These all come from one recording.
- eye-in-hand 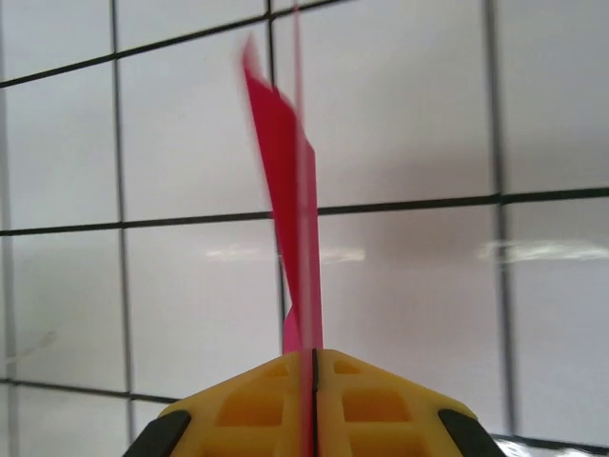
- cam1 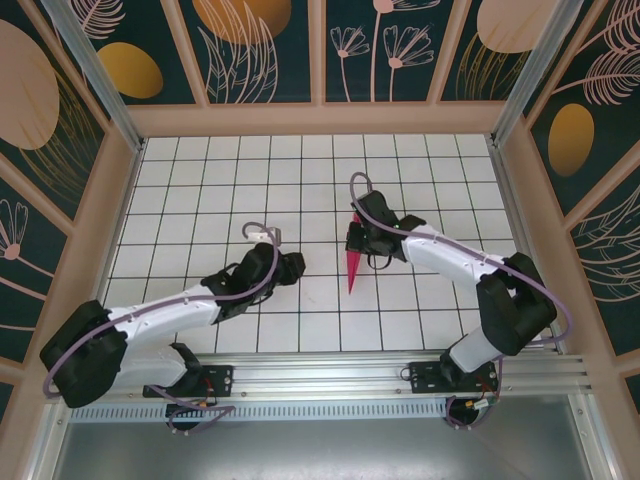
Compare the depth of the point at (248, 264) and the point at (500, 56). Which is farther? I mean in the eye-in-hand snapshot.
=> the point at (248, 264)
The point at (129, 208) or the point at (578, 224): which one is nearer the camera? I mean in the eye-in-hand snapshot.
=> the point at (578, 224)
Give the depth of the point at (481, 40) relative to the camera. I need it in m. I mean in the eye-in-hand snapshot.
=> 0.157m
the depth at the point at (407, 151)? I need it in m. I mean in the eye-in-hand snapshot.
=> 0.168m
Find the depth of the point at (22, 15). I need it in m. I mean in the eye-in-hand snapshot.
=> 0.245m
